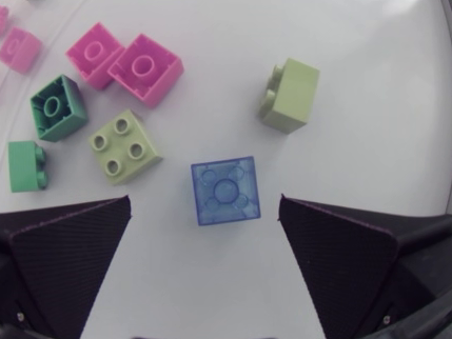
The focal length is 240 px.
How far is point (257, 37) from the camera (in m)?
0.147
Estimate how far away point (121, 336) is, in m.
0.126
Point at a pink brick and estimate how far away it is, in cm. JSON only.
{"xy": [98, 48], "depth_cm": 13.4}
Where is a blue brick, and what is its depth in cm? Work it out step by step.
Position in the image: (224, 179)
Endpoints: (222, 161), (230, 222)
Size in the image = sqrt((230 - 222)^2 + (222 - 161)^2) = 62 px
True size ≈ 3.1 cm
Depth = focal length * true size / size in the image = 240 * 3.1 / 62 = 12.0 cm
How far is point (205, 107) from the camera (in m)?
0.143
